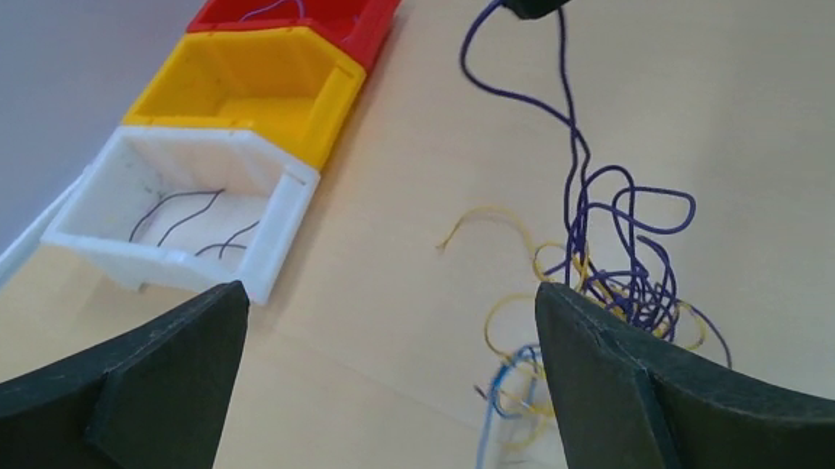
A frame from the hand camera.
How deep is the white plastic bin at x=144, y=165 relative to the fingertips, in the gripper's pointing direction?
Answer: 286 millimeters.
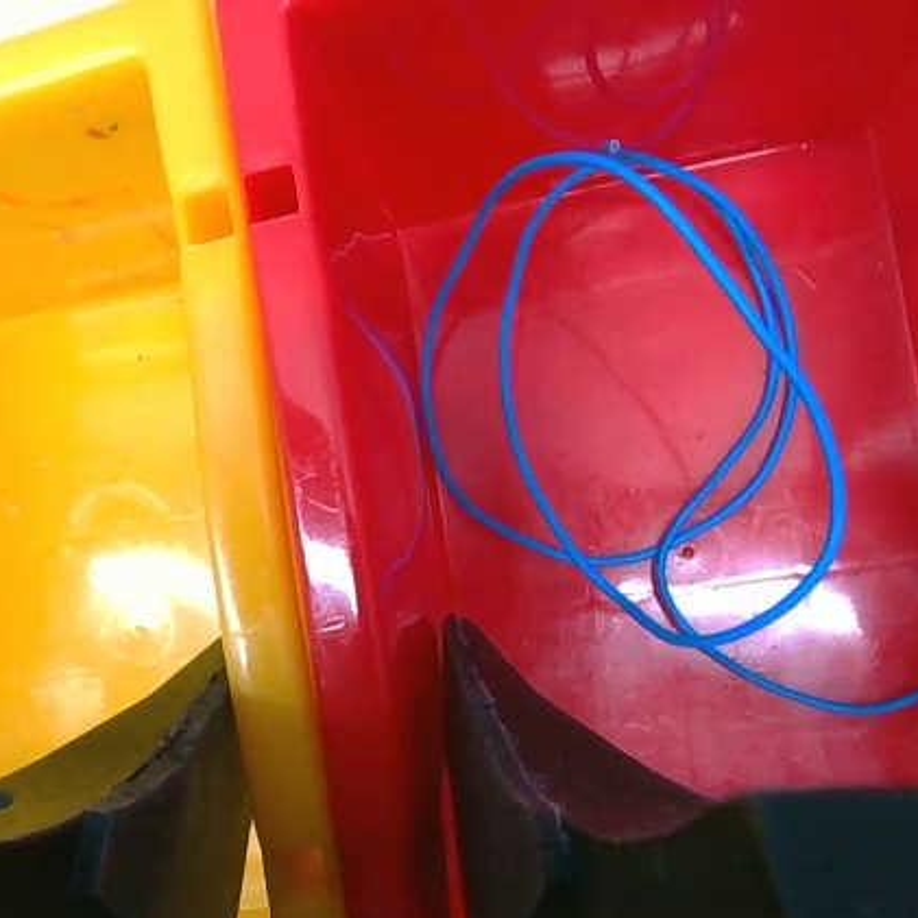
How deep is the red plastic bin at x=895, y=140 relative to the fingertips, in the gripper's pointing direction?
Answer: 85 millimeters.
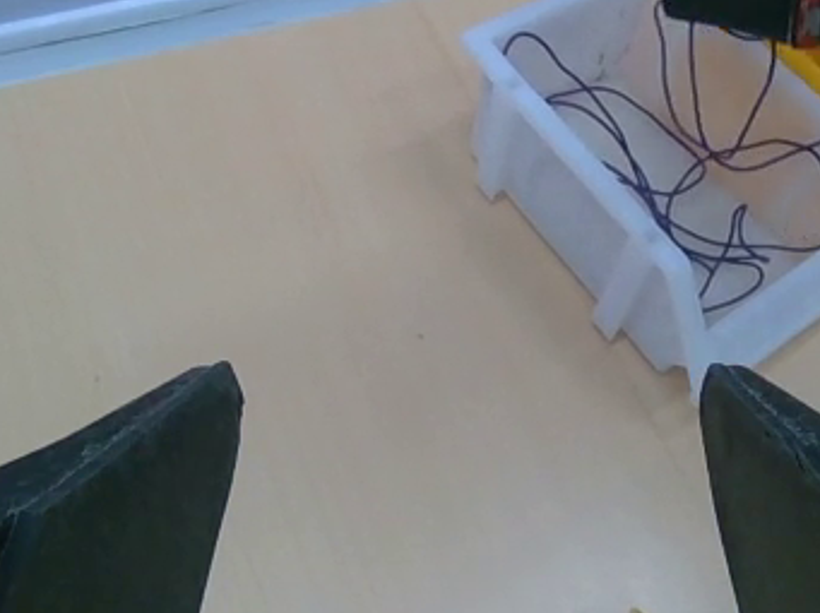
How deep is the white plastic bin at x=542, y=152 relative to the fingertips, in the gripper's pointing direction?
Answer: 213 millimeters.
